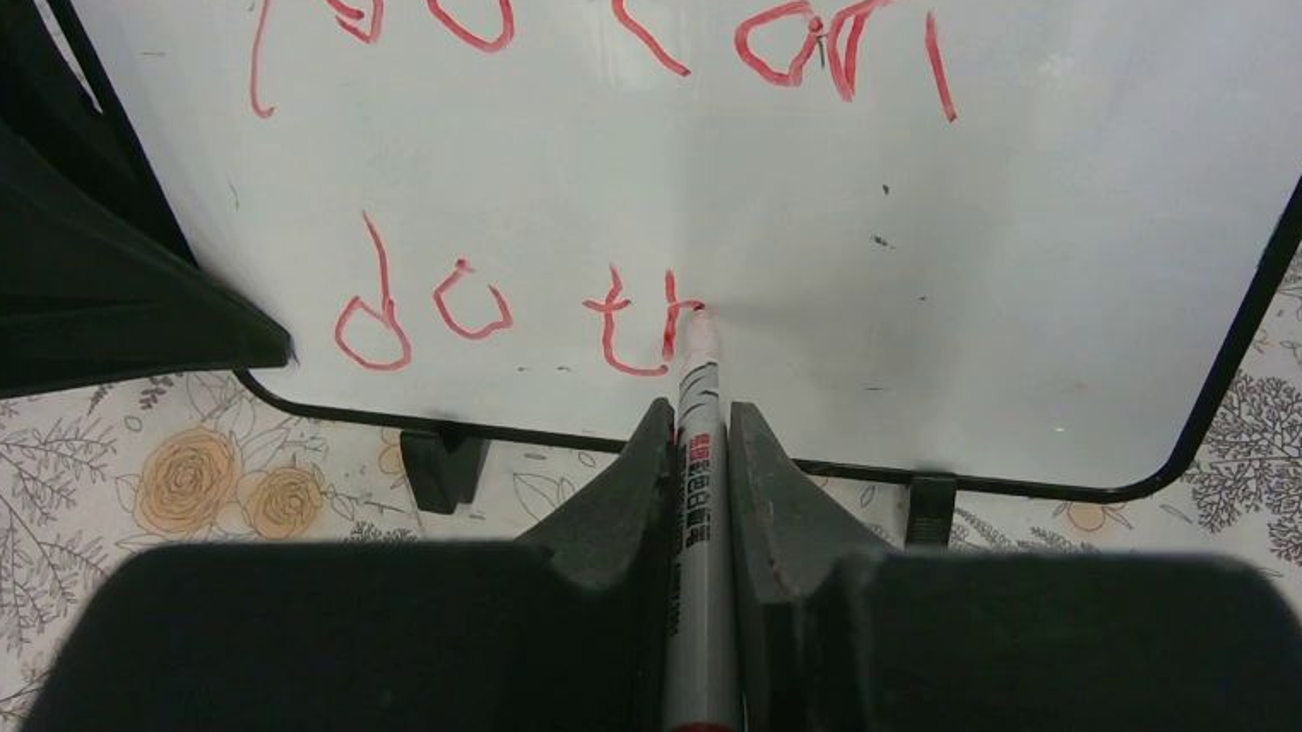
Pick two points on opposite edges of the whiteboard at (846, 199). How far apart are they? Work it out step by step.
Physical size: about 29.0 cm
Edge pixels: (168, 199), (1289, 199)
Apparent size = 1289 - 168 = 1121 px
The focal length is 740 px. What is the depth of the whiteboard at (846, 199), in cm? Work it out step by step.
Distance from the camera = focal length * physical size / apparent size = 740 * 29.0 / 1121 = 19.1 cm
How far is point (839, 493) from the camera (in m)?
0.249
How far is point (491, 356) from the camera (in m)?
0.225
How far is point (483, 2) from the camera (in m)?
0.166
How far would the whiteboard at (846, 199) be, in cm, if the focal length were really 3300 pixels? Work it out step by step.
Distance from the camera = focal length * physical size / apparent size = 3300 * 29.0 / 1121 = 85.4 cm
